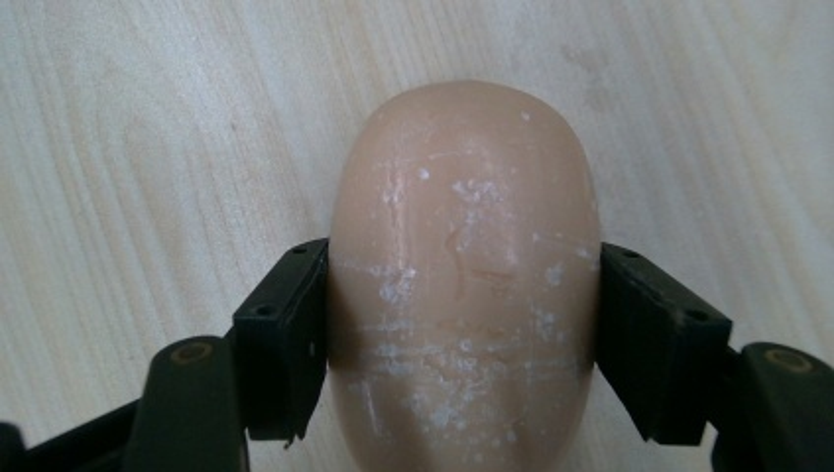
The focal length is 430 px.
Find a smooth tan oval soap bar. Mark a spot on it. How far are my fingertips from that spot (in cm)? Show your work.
Where the fingertips would meet: at (450, 260), depth ≈ 11.2 cm
Smooth tan oval soap bar: at (461, 284), depth ≈ 7.2 cm
Forward = object depth - fingertip depth = 7.2 - 11.2 = -4.0 cm
Right of the fingertips ≈ -0.1 cm
Down from the fingertips ≈ 0.2 cm
Straight-line distance = √(forward² + right² + down²) = √((-4.0)² + (-0.1)² + 0.2²) = 4.0 cm
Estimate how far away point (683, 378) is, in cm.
6.7
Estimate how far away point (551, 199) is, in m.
0.075
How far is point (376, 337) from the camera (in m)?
0.075
